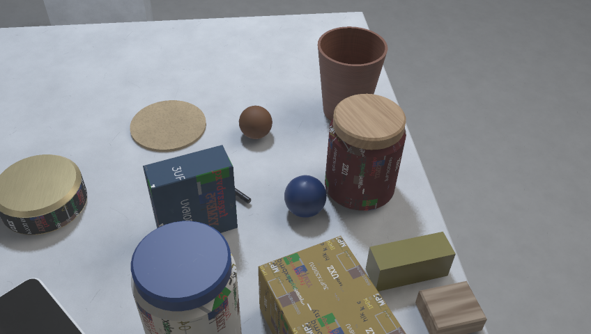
Q: Give me the depth of the jar at (185, 281). Roughly is fine.
A: Looking through the camera, the jar at (185, 281) is about 0.38 metres away.
Q: Compare the depth of the box at (194, 189) and the ball at (255, 122). Which is farther?
A: Between the box at (194, 189) and the ball at (255, 122), the object deeper in the scene is the ball.
Q: For point (549, 16) and point (387, 124), how much farther from the camera is the first? Roughly is fine.
A: The front-to-back separation from point (387, 124) back to point (549, 16) is 1.94 metres.
